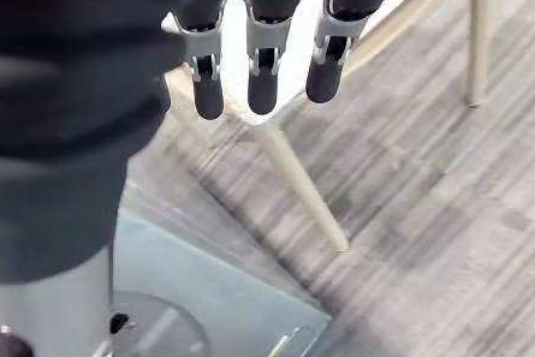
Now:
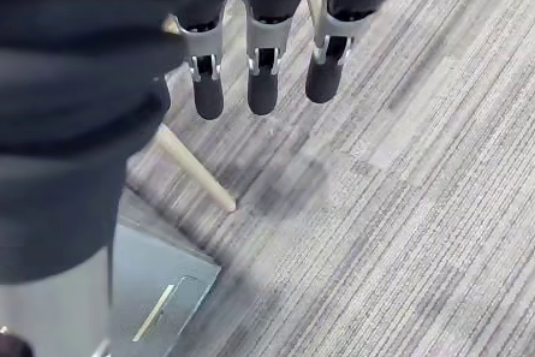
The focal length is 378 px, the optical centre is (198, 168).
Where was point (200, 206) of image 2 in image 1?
[304, 237]
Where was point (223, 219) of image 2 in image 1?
[331, 258]
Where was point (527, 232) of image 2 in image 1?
out of view
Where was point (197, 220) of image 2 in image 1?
[301, 254]
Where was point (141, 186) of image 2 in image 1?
[236, 207]
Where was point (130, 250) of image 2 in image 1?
[253, 300]
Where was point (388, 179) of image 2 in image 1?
out of view
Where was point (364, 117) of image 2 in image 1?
[521, 158]
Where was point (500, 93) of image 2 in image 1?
out of view
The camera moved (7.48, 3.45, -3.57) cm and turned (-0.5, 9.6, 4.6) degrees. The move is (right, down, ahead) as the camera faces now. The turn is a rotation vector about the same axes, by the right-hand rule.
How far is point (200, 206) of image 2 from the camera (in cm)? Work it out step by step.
In image 1: (304, 237)
Lens distortion: small
Corrected for the turn = (304, 237) rotated by (0.5, -9.6, -4.6) degrees = (243, 225)
Parallax in x = 243 - 200 = 43 px
Pixels from centre = 243 - 198 = 45 px
Depth = (focal length * move right - pixels from centre * move ahead) / parallax = (378 * 7.48 - 45 * (-3.57)) / 43 = (2827.44 - (-160.65)) / 43 = 2988.09 / 43 = 69.5 cm
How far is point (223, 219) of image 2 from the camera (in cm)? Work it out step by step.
In image 1: (331, 258)
Lens distortion: small
Corrected for the turn = (331, 258) rotated by (0.5, -9.6, -4.6) degrees = (269, 243)
Parallax in x = 269 - 223 = 46 px
Pixels from centre = 269 - 198 = 71 px
Depth = (focal length * move right - pixels from centre * move ahead) / parallax = (378 * 7.48 - 71 * (-3.57)) / 46 = (2827.44 - (-253.47)) / 46 = 3080.91 / 46 = 67.0 cm
